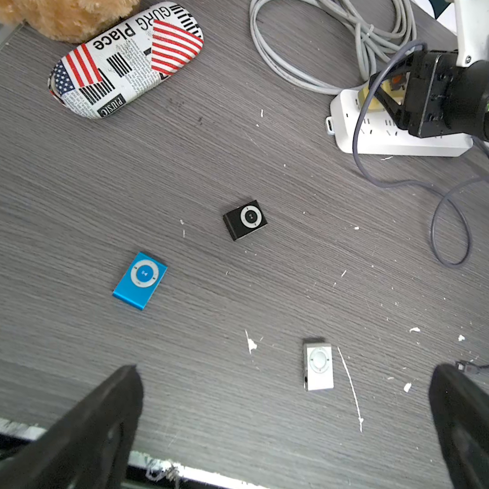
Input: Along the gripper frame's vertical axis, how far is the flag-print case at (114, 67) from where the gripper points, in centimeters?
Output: Up 7.5 cm
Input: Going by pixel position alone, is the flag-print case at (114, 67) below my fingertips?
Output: No
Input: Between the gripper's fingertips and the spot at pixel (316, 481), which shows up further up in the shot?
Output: The gripper's fingertips
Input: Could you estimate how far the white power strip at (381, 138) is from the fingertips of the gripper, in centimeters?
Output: 34.7 cm
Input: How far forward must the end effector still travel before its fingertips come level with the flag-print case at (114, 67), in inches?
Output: 9.7 in
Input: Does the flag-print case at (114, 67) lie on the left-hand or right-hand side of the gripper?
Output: Left
